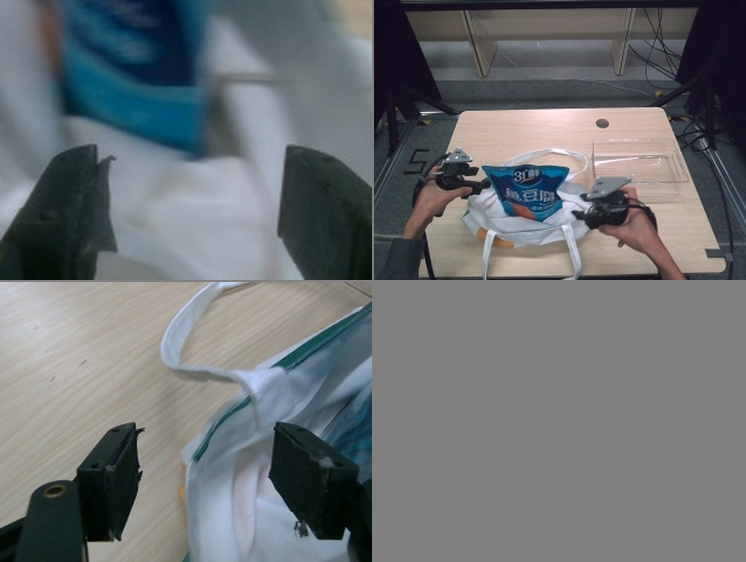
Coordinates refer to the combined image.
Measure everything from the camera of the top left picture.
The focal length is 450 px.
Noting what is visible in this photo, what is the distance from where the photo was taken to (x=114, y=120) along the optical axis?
0.754ft

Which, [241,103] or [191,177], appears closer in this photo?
[191,177]

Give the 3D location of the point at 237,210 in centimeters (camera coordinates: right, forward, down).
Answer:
(2.5, 22.4, 3.5)

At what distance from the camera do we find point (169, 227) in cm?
21.7

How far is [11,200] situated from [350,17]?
249 millimetres

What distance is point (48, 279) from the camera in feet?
0.225

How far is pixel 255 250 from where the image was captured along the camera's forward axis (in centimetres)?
21.7

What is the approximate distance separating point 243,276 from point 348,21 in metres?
0.195

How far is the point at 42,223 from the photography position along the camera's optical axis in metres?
0.069

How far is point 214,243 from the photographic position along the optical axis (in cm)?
21.6

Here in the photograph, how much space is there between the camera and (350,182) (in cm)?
8.6

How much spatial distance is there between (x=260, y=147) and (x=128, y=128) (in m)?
0.071

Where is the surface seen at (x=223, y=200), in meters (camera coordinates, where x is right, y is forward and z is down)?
(0.018, 0.226, 0.030)

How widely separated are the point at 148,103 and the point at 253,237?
83mm

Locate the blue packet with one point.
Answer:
[126,15]

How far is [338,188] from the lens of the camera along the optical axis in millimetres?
83
